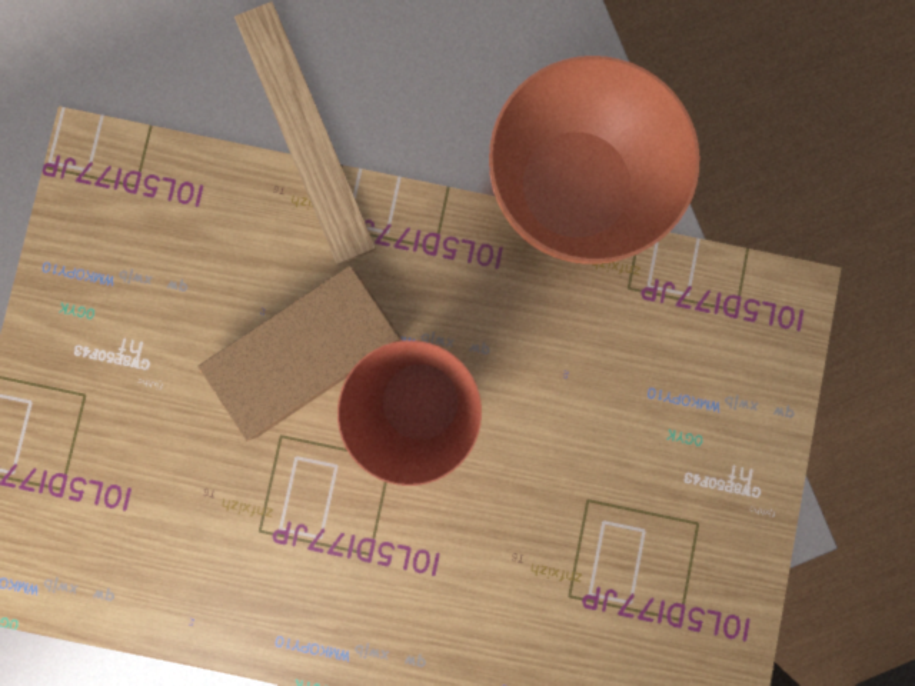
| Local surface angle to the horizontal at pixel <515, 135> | 55 deg |
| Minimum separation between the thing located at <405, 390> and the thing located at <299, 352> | 1.5 centimeters |
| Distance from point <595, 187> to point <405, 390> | 23.6 centimeters |
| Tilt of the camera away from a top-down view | 3 deg |
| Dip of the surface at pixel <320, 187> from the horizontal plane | 0 deg |
